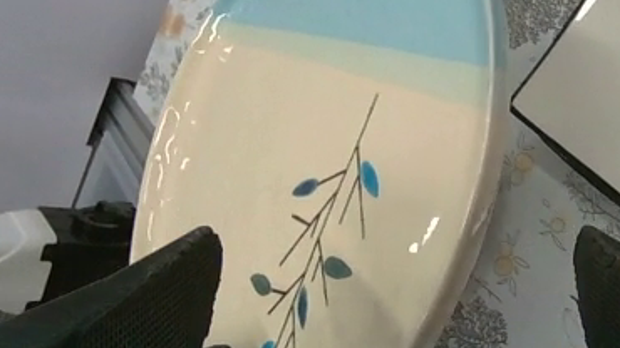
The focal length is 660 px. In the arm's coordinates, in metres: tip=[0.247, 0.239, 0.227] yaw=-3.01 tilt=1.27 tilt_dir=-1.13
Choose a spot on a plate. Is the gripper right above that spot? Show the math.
Plate: at (330, 131)
Spot straight below the gripper: (423, 243)
Error right in the picture ≈ -0.046 m
Error up in the picture ≈ 0.039 m
Picture right, in the arm's axes = (cos(yaw), sin(yaw)) = (cos(-3.01), sin(-3.01)) = (-0.991, -0.131)
Picture up, in the arm's axes = (-sin(yaw), cos(yaw)) = (0.131, -0.991)
Move = error right × picture right + error up × picture up = -0.046 × (-0.991, -0.131) + 0.039 × (0.131, -0.991) = (0.051, -0.033) m
Target = tip + move = (0.247, 0.239) + (0.051, -0.033) = (0.298, 0.206) m
Length of the move = √(0.051² + (-0.033)²) = 0.061 m
Lined up (within 0.02 m)? 0.061 ≥ 0.02, so no
